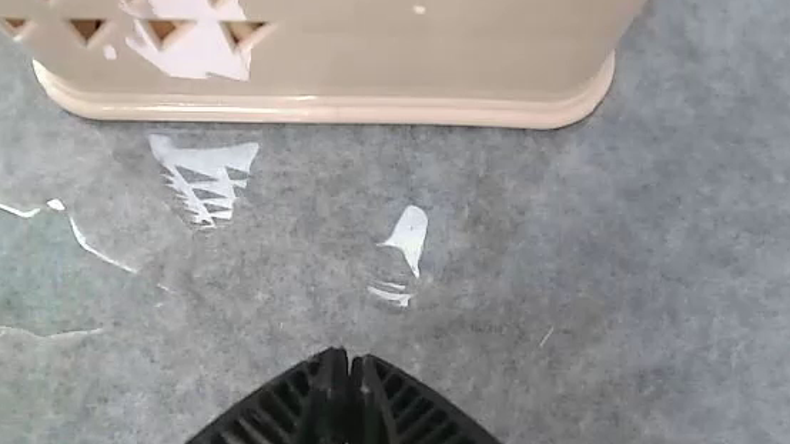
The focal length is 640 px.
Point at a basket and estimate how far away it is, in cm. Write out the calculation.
Position in the image: (360, 9)
Edge pixels: (0, 26), (628, 26)
Span in pixels = 628 − 0 = 628 px
Actual span ≈ 13.0 cm
Distance = focal length × actual span / span in pixels = 640 × 13.0 / 628 = 13.2 cm
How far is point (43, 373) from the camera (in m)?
0.15
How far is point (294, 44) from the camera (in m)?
0.14
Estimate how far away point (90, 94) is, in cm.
16.2
